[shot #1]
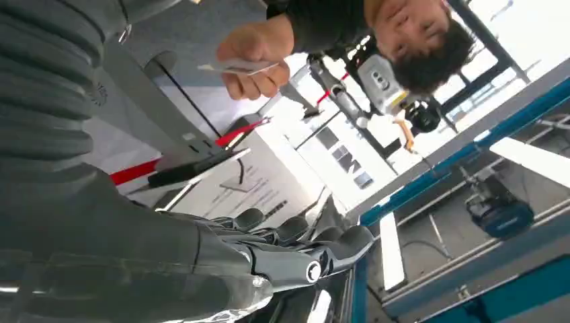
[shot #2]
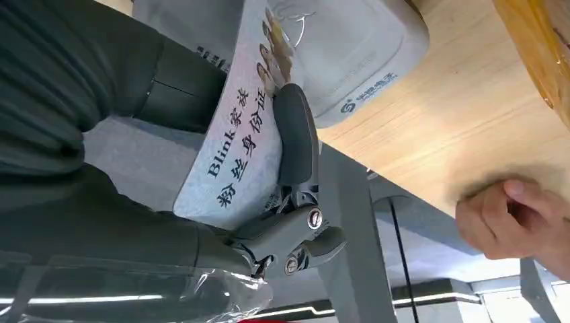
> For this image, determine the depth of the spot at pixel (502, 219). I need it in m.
about 0.33 meters
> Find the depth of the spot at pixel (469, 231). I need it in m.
about 0.37 meters
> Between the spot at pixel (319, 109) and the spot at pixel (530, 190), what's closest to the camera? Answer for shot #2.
the spot at pixel (319, 109)
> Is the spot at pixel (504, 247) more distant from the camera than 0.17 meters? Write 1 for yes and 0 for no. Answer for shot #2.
1
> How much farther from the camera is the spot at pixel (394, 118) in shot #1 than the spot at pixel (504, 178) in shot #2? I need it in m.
1.66 meters
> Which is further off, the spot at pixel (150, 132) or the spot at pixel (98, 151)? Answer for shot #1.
the spot at pixel (98, 151)
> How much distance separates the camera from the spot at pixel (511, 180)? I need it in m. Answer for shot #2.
about 0.32 meters
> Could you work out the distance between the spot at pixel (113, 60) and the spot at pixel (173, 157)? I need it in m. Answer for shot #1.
about 0.51 meters
